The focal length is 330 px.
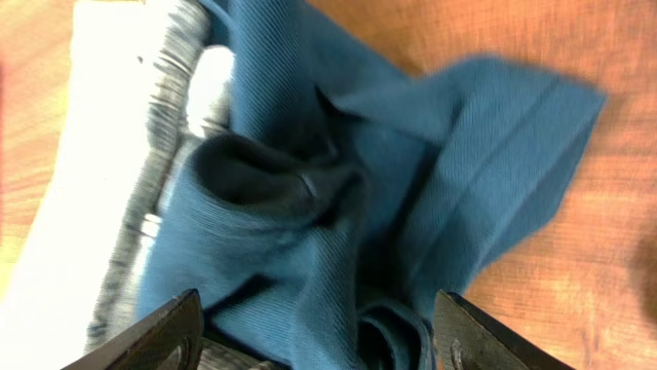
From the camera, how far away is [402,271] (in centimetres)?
14.5

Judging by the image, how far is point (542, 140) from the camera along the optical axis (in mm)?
122

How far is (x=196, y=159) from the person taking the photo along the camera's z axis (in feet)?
0.371

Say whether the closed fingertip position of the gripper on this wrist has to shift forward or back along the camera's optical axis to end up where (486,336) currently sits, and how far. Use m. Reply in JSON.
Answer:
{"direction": "back", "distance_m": 0.027}

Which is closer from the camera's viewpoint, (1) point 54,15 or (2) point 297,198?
(2) point 297,198

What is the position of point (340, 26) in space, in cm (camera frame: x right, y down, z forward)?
(0.8, -8.4, 17.7)

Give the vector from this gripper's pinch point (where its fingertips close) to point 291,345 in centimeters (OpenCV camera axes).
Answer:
(-1.2, 2.3, 2.4)

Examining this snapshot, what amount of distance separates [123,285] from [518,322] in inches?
7.63

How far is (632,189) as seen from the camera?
12.0 centimetres

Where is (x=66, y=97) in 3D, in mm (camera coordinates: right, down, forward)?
(-258, -86, 328)

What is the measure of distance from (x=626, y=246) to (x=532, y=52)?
0.082 m

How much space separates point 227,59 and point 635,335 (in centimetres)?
20.7

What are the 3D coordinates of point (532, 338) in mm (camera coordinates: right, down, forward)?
(86, 64, 137)

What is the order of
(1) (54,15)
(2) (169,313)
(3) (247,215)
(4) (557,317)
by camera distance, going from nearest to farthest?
(2) (169,313)
(3) (247,215)
(4) (557,317)
(1) (54,15)

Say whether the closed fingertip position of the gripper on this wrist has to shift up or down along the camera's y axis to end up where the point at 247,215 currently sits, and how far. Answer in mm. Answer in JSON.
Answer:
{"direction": "up", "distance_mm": 24}

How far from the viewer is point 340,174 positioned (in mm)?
144

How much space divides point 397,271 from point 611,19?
12.7 cm

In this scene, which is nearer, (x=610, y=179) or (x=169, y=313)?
(x=169, y=313)

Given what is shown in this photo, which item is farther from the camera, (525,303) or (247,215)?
(525,303)

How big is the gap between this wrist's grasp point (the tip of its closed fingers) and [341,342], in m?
0.022

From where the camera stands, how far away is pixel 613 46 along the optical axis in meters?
0.123

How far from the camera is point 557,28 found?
5.14 inches

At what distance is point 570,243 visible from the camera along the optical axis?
0.130 m

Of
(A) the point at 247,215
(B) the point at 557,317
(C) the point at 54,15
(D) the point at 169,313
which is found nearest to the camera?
(D) the point at 169,313

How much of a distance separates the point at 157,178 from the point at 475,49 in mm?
164

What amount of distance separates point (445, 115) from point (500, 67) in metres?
0.027

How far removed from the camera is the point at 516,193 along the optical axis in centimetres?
12.5
